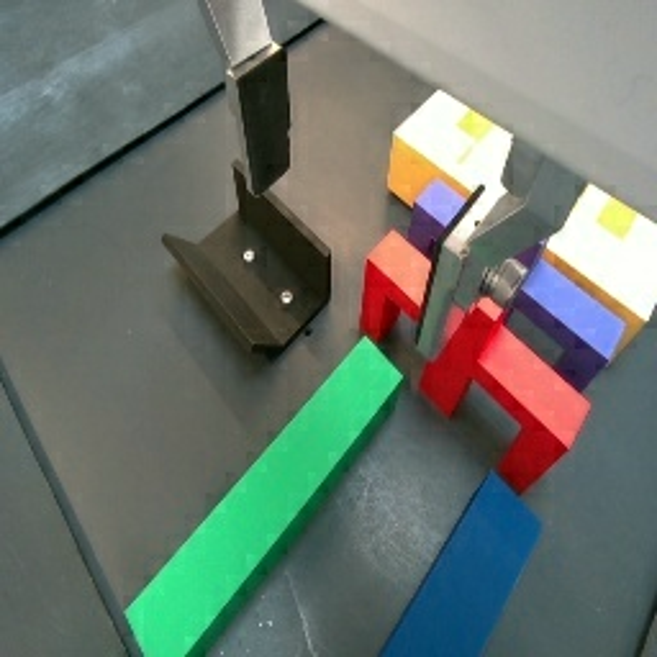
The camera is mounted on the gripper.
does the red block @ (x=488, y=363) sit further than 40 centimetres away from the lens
no
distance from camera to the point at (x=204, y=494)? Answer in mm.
Estimated at 285 millimetres.
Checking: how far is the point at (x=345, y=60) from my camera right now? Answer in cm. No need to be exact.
Roughly 52 centimetres.
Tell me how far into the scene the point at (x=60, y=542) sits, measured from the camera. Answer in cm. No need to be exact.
The point at (x=60, y=542) sits about 26 centimetres away.
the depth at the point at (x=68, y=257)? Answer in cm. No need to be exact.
The camera is 38 centimetres from the point at (x=68, y=257).
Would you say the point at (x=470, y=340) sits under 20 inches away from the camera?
yes
